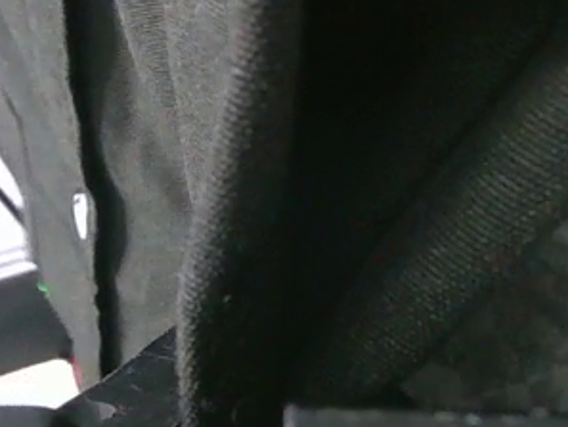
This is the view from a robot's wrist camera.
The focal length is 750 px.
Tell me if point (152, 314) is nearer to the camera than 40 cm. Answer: yes
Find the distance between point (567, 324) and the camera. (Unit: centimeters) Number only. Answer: 8.1
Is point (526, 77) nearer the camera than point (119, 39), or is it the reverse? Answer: point (526, 77)
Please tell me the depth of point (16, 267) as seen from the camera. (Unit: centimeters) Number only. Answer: 48.6
